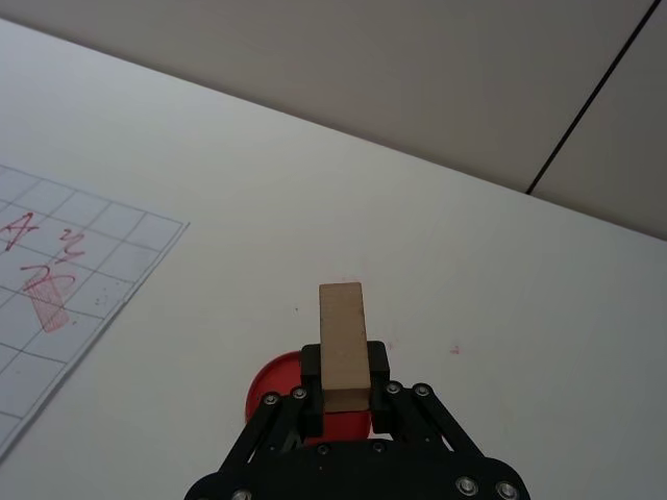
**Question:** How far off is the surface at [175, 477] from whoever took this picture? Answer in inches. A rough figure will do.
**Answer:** 7

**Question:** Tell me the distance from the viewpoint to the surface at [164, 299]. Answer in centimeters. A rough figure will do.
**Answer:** 23

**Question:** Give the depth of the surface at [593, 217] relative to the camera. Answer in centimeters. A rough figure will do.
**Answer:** 41

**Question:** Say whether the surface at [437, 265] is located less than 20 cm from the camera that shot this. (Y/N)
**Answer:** N

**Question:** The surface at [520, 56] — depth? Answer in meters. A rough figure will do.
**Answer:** 0.33

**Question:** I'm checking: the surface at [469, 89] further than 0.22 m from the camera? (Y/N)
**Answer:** Y

